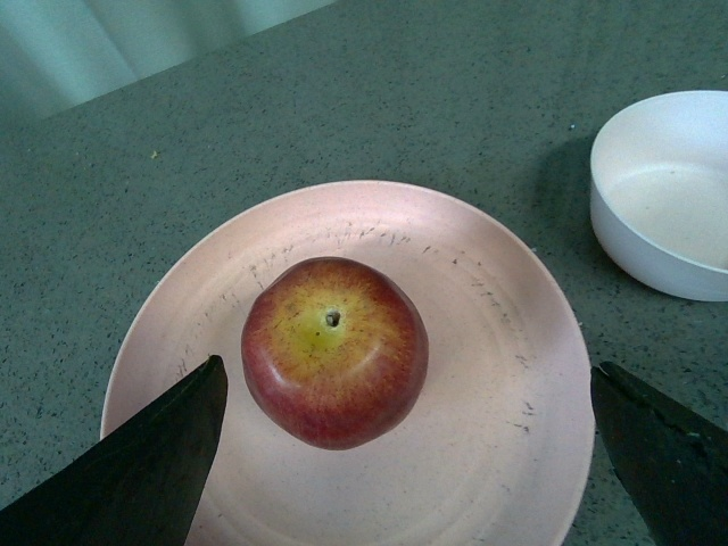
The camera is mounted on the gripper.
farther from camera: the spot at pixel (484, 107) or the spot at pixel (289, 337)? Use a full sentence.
From the camera's viewpoint, the farther of the spot at pixel (484, 107) and the spot at pixel (289, 337) is the spot at pixel (484, 107).
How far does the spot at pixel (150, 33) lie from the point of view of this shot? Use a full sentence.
Relative to the camera, the spot at pixel (150, 33) sits at a depth of 16.0 inches.
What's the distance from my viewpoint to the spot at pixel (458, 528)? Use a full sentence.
Seen from the camera, the spot at pixel (458, 528) lies at a depth of 7.3 inches.
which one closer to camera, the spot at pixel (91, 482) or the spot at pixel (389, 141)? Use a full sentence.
For the spot at pixel (91, 482) versus the spot at pixel (389, 141), closer to the camera is the spot at pixel (91, 482).
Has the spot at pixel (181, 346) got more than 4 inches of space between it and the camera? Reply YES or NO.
YES
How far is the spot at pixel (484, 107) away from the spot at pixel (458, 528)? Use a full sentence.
The vector from the spot at pixel (484, 107) to the spot at pixel (458, 528) has a length of 11.0 inches.
